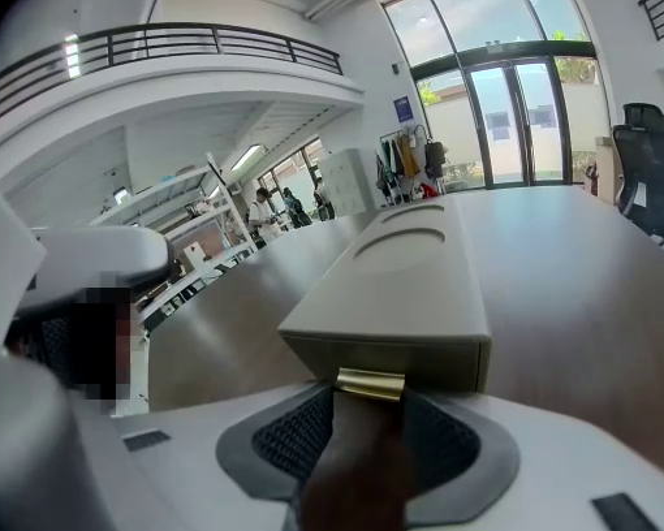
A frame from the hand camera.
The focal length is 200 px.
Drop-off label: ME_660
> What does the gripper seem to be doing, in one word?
Grasping
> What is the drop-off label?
It is ME_660.
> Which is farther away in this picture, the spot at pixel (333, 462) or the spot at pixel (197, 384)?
the spot at pixel (197, 384)
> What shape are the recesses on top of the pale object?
They look round, like shallow circles.
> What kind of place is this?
It is a bright indoor workspace with high ceilings and large windows.
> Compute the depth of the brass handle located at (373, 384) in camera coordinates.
approx. 0.084 m
